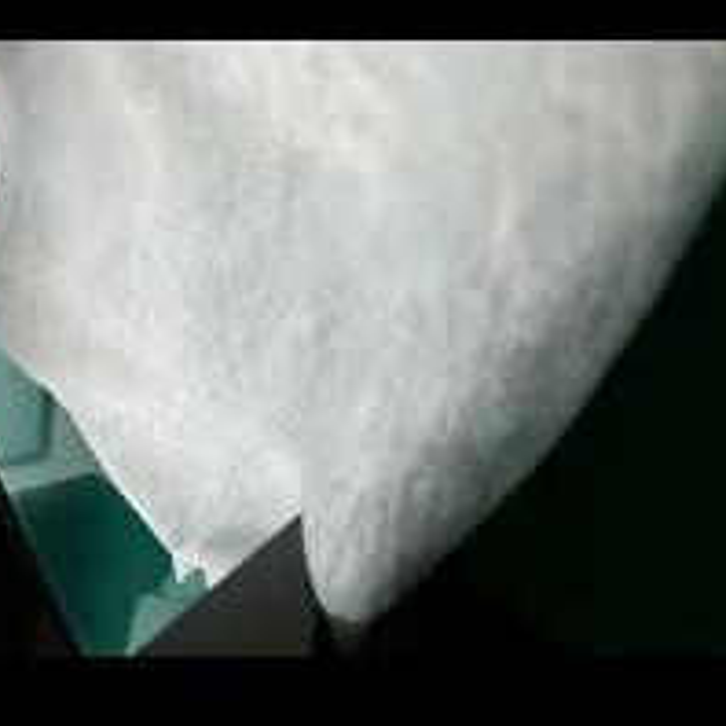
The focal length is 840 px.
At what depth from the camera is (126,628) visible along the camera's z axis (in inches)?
15.05

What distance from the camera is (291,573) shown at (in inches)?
4.97

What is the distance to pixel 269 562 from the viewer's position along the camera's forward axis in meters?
0.130

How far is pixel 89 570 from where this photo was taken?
40.7 centimetres

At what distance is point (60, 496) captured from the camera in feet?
1.389

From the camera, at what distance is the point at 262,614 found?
0.370 ft

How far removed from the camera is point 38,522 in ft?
1.486

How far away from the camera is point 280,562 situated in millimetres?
130

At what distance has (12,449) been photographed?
469 mm
